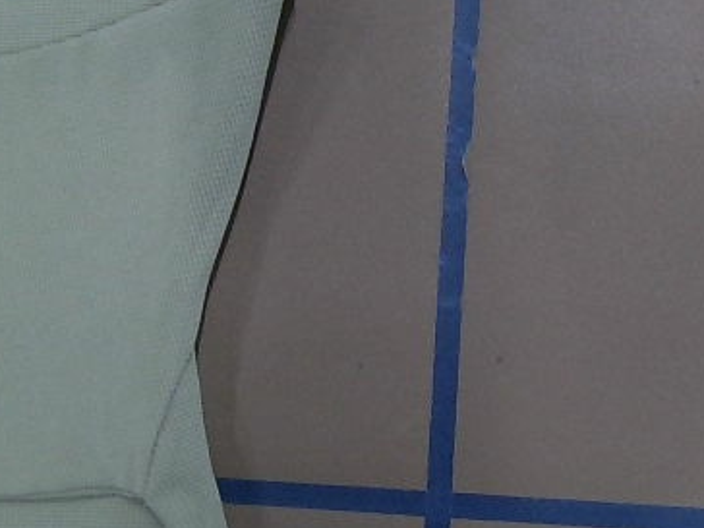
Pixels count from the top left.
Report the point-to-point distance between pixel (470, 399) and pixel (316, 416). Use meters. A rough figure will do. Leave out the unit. 0.06
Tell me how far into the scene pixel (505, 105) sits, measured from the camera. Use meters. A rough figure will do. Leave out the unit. 0.35
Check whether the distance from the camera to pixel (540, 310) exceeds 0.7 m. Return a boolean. False
